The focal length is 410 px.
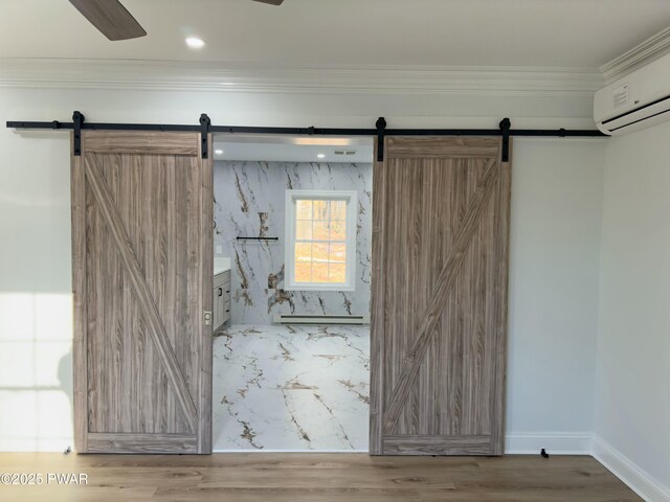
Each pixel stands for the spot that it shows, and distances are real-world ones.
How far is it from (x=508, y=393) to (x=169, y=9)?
3.11m

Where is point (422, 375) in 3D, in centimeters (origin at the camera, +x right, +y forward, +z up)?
(60, 281, -86)

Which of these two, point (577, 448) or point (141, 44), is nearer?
point (141, 44)

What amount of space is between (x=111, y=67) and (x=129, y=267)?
1.32 m

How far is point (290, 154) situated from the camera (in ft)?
18.5

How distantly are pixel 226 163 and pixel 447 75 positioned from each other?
170 inches

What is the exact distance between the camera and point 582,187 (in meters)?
2.83

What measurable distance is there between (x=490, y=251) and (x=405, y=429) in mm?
1347

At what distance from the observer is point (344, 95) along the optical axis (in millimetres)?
2791

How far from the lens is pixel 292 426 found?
10.6ft

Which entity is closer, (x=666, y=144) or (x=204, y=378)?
(x=666, y=144)

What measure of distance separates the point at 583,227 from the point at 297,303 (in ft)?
14.4

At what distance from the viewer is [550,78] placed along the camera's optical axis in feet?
9.08

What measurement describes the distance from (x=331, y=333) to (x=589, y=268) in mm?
3882

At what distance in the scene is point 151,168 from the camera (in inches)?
108

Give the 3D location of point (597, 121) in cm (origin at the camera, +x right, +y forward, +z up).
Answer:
(170, 267, 84)

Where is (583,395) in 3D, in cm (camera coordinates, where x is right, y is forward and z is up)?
(174, 288, -101)

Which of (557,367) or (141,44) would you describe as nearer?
(141,44)

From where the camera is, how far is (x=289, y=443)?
296 centimetres

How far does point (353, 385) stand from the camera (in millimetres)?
4164

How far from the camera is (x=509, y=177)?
9.06 ft
